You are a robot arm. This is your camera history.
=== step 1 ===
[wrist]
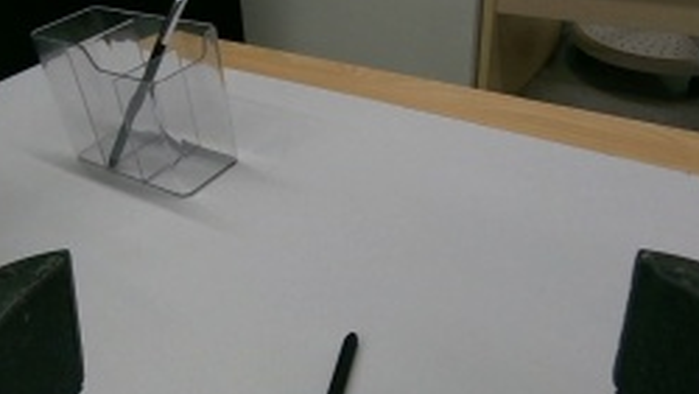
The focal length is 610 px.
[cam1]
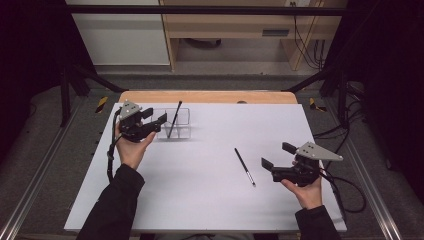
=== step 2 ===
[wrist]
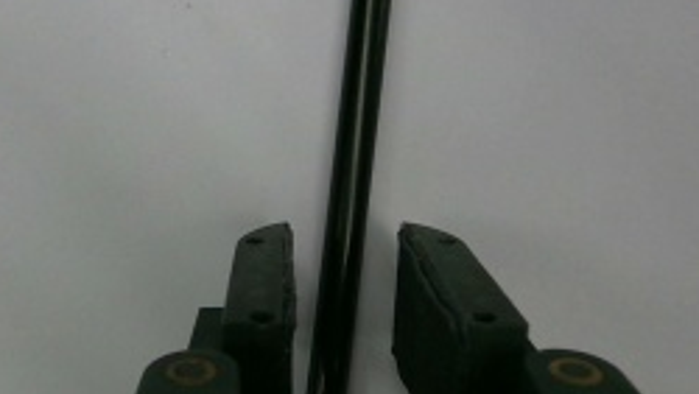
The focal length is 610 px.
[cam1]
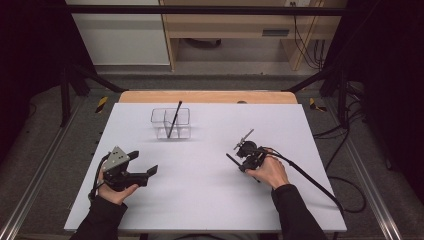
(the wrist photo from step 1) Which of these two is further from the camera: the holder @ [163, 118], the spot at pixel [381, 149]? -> It's the spot at pixel [381, 149].
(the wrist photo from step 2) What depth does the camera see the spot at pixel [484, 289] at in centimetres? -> The camera is 7.8 cm from the spot at pixel [484, 289].
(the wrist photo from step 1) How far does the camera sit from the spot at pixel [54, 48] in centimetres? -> Maybe 40.2 cm.
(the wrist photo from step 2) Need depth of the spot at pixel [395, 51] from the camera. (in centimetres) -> It's about 11.9 cm away.
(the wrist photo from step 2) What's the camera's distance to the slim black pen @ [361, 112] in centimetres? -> It's roughly 11.6 cm from the lens.
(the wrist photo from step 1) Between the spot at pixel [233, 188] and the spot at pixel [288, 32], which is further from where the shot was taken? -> My answer is the spot at pixel [288, 32].
